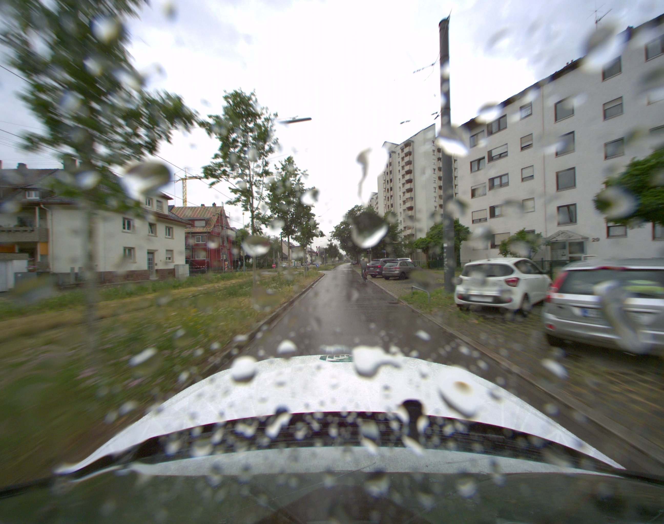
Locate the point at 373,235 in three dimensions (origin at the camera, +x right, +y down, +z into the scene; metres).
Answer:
(8.47, -5.71, 56.71)

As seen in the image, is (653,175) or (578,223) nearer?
(653,175)

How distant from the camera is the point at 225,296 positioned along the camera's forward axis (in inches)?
336

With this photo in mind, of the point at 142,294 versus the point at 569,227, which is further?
the point at 569,227

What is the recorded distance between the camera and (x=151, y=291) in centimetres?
1420

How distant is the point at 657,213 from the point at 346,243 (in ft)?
184

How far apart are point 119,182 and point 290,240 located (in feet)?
37.5

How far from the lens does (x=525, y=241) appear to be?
18.9m

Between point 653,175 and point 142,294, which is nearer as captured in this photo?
point 653,175

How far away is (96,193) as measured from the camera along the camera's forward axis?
2.95m

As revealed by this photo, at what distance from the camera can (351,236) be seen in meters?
60.0

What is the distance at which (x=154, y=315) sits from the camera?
485 centimetres

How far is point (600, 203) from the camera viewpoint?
877 cm

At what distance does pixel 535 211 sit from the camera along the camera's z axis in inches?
837

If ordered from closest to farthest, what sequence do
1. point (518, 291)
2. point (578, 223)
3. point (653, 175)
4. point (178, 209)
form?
1. point (518, 291)
2. point (653, 175)
3. point (578, 223)
4. point (178, 209)

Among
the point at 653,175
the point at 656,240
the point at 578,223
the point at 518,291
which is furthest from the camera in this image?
the point at 578,223

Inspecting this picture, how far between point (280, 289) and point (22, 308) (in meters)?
8.64

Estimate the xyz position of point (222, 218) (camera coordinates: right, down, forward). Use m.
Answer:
(-20.39, -7.45, 44.41)

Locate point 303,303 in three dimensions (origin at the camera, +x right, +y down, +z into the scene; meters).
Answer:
(-1.17, 1.53, 8.89)

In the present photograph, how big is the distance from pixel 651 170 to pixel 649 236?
13268 millimetres

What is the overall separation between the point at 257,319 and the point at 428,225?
69270 millimetres

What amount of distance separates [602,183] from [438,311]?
7.93 m

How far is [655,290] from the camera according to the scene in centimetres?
317
